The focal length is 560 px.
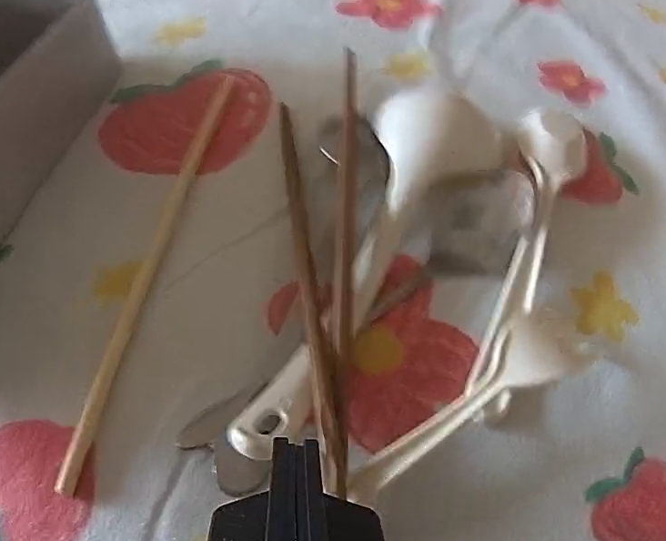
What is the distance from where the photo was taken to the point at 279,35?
0.277 meters

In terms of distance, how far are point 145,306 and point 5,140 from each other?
0.092 metres

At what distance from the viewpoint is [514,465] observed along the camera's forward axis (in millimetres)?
150

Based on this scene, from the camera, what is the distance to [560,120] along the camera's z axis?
21.2 cm

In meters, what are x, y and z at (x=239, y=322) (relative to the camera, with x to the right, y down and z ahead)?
(-0.030, 0.017, 0.179)

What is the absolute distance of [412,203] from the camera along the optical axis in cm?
19.0

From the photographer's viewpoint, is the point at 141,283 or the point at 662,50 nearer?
the point at 141,283

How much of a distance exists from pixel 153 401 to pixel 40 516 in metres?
0.052

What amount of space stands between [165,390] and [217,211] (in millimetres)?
72

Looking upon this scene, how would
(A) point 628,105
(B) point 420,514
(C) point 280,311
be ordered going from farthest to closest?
(A) point 628,105, (C) point 280,311, (B) point 420,514

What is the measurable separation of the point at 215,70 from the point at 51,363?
0.162m

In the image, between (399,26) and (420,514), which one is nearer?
(420,514)

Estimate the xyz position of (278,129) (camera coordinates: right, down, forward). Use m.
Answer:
(-0.022, -0.060, 0.232)

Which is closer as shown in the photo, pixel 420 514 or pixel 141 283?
pixel 420 514

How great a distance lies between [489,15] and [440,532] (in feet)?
0.890

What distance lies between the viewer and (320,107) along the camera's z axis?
24.0 cm

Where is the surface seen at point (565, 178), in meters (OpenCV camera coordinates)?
(0.086, -0.035, 0.194)

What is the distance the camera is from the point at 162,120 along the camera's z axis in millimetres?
239

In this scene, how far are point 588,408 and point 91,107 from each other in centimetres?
24.4

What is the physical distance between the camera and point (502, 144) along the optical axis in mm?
203

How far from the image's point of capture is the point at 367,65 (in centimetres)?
25.9

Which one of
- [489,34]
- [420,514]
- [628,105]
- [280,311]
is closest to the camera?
[420,514]

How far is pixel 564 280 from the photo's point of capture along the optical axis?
7.33 inches
